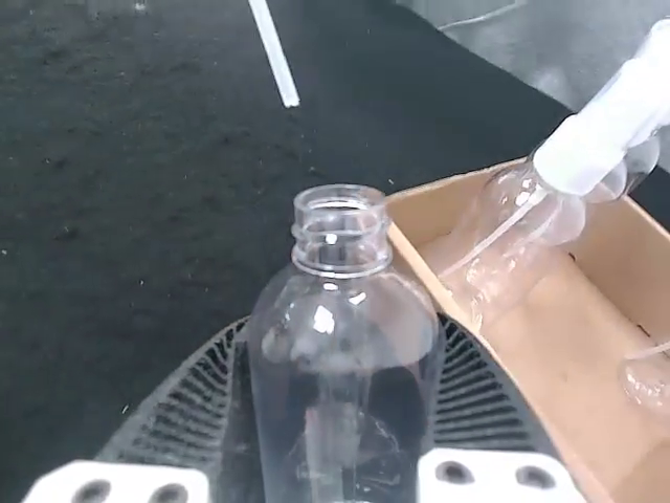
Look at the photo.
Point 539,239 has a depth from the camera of 17.8 cm.
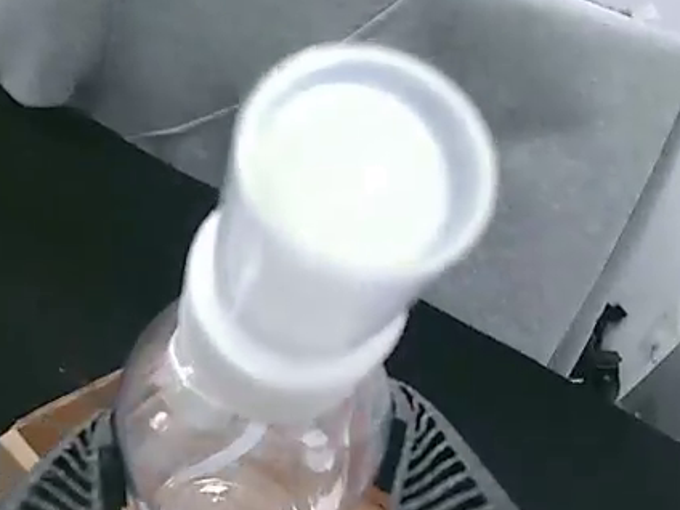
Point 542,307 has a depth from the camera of 53.3 cm.
